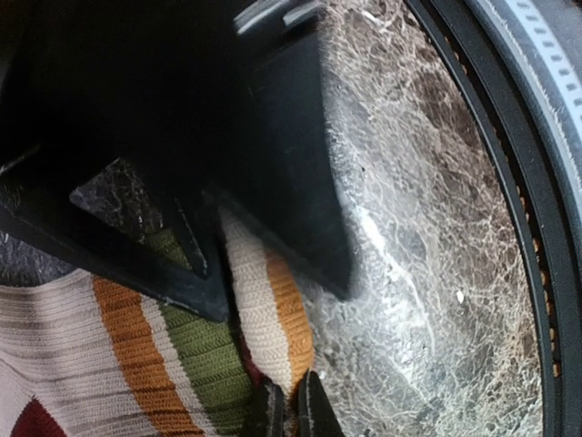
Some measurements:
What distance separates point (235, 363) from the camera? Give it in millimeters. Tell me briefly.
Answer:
From where the picture was taken, point (235, 363) is about 95 millimeters away.
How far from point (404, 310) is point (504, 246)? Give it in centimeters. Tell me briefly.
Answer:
Point (504, 246) and point (404, 310) are 5.8 centimeters apart.
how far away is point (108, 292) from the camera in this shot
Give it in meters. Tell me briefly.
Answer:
Seen from the camera, point (108, 292) lies at a depth of 0.098 meters.
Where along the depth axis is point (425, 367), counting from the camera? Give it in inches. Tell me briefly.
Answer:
The depth of point (425, 367) is 4.2 inches.
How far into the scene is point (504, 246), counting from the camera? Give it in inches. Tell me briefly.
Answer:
The distance between the lens and point (504, 246) is 4.6 inches.
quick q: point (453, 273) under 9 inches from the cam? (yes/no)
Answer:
yes
